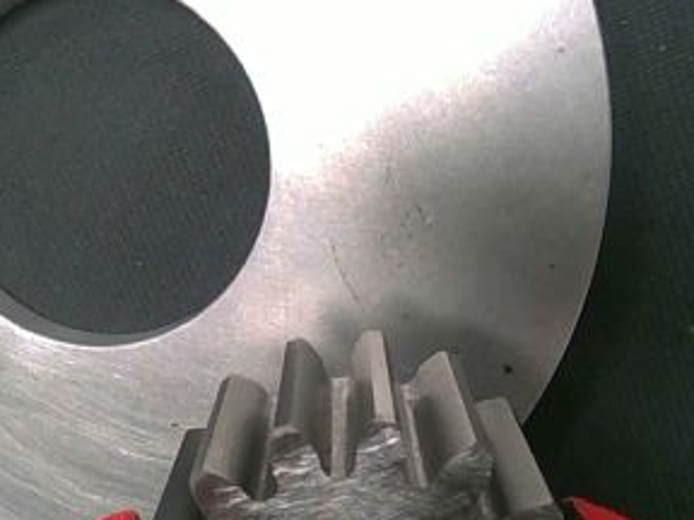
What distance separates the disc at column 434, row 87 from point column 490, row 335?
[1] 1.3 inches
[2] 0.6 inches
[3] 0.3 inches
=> [1]
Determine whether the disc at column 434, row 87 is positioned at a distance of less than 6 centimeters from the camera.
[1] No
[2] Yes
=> [1]
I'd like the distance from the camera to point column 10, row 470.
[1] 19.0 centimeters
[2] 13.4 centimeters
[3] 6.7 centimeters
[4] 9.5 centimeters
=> [2]
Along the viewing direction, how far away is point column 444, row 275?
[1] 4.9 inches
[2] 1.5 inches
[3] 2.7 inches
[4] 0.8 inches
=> [1]
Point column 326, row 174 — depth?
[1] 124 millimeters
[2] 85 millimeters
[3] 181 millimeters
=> [1]
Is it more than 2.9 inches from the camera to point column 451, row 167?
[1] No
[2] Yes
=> [2]
